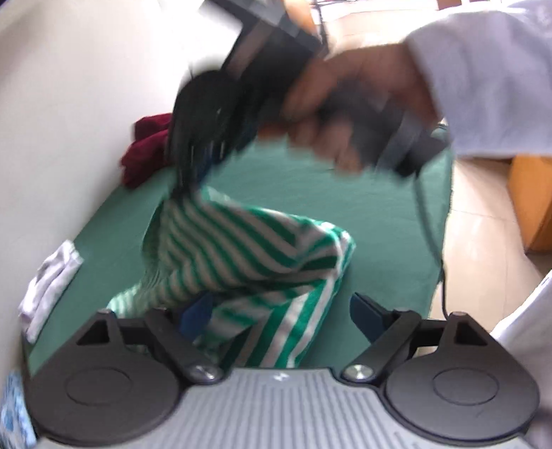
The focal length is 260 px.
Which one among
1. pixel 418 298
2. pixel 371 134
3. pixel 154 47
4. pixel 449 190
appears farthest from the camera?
pixel 154 47

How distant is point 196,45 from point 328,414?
1.05 metres

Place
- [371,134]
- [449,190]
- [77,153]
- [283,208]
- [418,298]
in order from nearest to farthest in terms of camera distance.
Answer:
1. [371,134]
2. [418,298]
3. [449,190]
4. [283,208]
5. [77,153]

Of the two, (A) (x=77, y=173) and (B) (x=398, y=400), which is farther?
(A) (x=77, y=173)

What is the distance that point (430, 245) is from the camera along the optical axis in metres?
0.21

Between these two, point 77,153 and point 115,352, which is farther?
point 77,153

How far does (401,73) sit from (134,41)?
33.03 inches

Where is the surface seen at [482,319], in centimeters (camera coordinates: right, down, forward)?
(81.4, 37.0, 75.1)

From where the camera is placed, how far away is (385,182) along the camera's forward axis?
0.949 ft

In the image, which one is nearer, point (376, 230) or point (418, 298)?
point (418, 298)

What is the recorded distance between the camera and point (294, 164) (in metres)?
0.38

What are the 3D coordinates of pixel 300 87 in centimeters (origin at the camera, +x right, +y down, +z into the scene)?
(1.2, -6.8, 11.7)

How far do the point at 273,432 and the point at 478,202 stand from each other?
1519 millimetres

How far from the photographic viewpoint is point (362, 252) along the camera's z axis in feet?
0.78

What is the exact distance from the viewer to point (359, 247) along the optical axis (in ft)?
0.80

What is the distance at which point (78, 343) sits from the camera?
6.2 centimetres

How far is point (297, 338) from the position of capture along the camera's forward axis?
0.584 feet

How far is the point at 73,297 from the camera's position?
0.37 metres

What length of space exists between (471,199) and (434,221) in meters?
1.27

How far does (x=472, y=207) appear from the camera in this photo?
1.09 metres

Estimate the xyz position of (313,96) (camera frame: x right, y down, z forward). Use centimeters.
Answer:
(1.8, -6.2, 11.6)

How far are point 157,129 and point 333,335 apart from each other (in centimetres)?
63.1

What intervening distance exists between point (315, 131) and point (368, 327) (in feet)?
0.33
